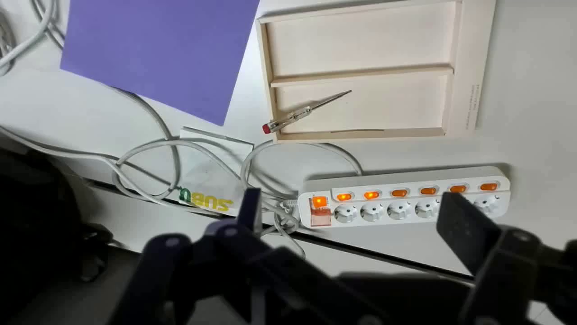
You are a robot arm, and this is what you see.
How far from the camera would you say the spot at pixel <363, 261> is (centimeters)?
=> about 64.3 cm
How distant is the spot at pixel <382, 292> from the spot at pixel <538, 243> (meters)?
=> about 0.064 m
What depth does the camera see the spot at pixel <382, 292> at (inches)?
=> about 3.5 in
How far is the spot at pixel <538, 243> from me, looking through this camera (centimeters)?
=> about 11.3 cm
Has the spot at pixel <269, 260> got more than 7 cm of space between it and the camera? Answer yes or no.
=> yes
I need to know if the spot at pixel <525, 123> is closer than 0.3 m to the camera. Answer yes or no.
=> no
